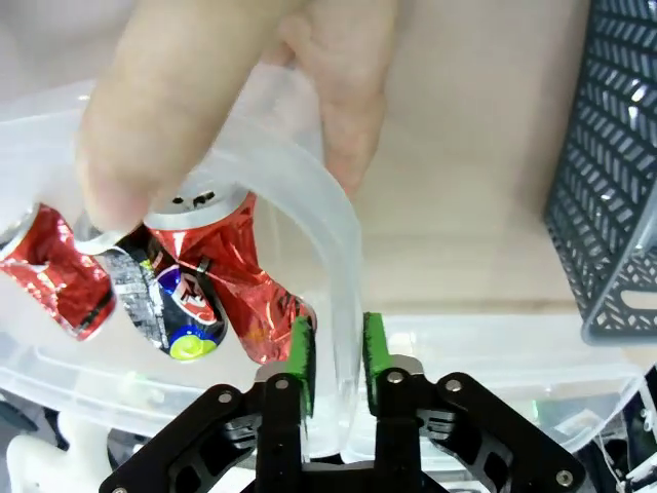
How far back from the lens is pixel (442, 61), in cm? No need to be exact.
About 22 centimetres.
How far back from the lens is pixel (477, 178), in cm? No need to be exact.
About 28 centimetres.
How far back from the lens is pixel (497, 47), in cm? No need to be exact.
About 21 centimetres.
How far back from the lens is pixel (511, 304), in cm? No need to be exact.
About 35 centimetres.
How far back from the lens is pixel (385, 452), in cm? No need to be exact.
About 8 centimetres.
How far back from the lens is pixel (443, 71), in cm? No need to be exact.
About 23 centimetres.
